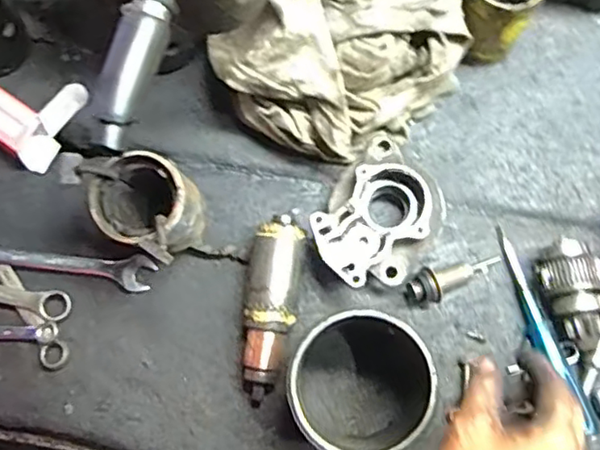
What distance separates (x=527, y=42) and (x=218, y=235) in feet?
1.234

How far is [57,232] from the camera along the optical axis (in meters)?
0.610

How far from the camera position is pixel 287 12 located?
503 millimetres

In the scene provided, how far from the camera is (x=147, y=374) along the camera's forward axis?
572 millimetres

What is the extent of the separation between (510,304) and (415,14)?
0.915 feet

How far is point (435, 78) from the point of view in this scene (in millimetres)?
563

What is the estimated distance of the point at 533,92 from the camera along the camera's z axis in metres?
0.625

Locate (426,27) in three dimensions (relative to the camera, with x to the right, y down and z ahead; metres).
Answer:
(0.106, -0.165, 0.509)

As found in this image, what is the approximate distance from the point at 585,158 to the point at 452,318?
0.213 m

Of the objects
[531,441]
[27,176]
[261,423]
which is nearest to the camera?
[531,441]

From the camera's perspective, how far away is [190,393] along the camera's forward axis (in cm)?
56.8

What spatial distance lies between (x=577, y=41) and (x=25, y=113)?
0.559 meters

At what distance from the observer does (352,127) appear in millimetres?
546

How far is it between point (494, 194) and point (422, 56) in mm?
156

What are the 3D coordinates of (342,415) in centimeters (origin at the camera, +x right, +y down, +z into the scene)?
(3.9, 17.5, 55.7)

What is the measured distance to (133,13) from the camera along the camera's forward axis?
1.227 feet

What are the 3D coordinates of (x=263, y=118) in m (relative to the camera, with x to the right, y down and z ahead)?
(-0.034, -0.099, 0.565)

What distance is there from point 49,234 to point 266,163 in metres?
0.229

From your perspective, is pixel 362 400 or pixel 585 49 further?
pixel 585 49

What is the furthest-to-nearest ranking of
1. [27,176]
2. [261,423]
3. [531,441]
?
1. [27,176]
2. [261,423]
3. [531,441]

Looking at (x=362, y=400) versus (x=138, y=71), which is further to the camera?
(x=362, y=400)

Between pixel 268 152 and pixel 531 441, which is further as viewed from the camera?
pixel 268 152

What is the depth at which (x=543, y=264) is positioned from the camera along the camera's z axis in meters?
0.553
